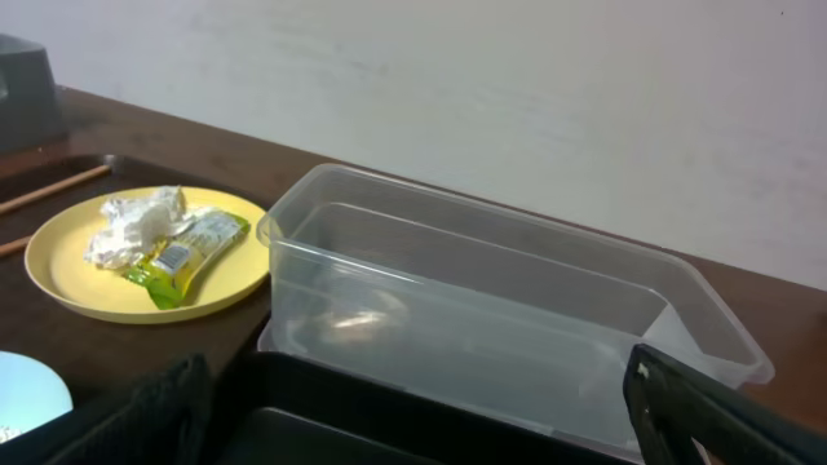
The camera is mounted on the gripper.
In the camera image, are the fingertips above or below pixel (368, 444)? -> The fingertips appear above pixel (368, 444) in the camera image.
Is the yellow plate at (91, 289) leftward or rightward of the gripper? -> Left for the yellow plate at (91, 289).
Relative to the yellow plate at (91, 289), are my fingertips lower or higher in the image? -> In the image, the fingertips appear lower than the yellow plate at (91, 289).
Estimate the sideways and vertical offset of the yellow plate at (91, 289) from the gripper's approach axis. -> You'd move 9.3 inches to the left and 3.8 inches down.
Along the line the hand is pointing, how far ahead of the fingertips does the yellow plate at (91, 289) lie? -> The yellow plate at (91, 289) is 7.4 inches ahead.
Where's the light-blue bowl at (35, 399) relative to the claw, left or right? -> It's left for the light-blue bowl at (35, 399).
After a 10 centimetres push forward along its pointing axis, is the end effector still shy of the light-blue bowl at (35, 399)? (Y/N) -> N.
